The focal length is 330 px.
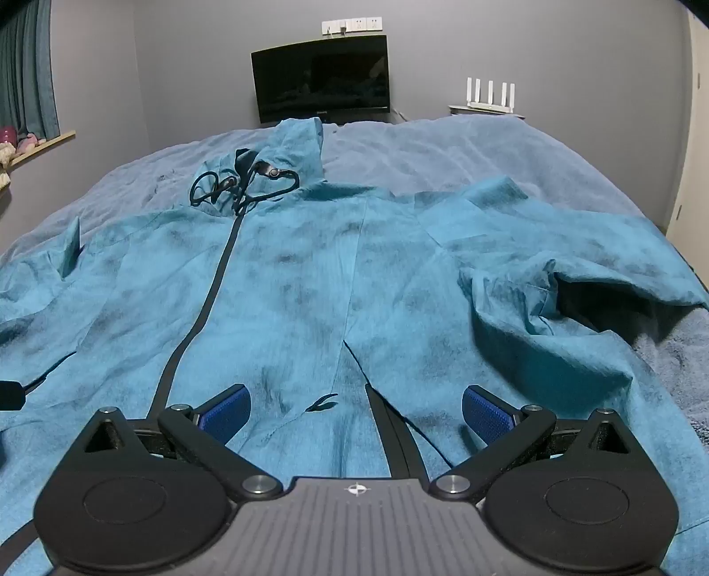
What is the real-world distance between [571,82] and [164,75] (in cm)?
277.0

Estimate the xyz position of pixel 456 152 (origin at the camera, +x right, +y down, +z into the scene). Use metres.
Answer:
(0.235, -0.363, 0.700)

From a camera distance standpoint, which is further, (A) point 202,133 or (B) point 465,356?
(A) point 202,133

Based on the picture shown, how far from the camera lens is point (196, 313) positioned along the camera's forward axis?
0.300 meters

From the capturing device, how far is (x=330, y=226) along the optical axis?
0.411 metres

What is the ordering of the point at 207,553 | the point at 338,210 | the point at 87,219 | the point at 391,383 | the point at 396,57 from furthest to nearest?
the point at 396,57 → the point at 87,219 → the point at 338,210 → the point at 391,383 → the point at 207,553

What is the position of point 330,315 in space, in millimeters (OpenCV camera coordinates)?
(-23, 8, 290)

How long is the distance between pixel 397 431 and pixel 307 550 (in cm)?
17.2

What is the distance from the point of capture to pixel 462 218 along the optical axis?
1.525ft

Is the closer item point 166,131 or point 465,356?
point 465,356

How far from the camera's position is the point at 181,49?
151.5cm

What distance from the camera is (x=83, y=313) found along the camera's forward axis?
301mm

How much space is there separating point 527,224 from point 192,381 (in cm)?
47.1

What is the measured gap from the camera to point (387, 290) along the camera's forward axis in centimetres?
32.0

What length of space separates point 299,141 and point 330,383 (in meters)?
0.535

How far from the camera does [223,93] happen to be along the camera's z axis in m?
1.738

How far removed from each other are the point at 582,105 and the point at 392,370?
7.736 ft

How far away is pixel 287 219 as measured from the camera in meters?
0.462

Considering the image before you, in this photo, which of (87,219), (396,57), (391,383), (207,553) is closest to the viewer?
(207,553)

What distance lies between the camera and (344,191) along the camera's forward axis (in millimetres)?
548

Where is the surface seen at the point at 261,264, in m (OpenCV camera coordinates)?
(-0.111, -0.048, 0.372)

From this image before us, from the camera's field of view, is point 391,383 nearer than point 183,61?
Yes

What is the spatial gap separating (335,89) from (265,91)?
44.9 centimetres
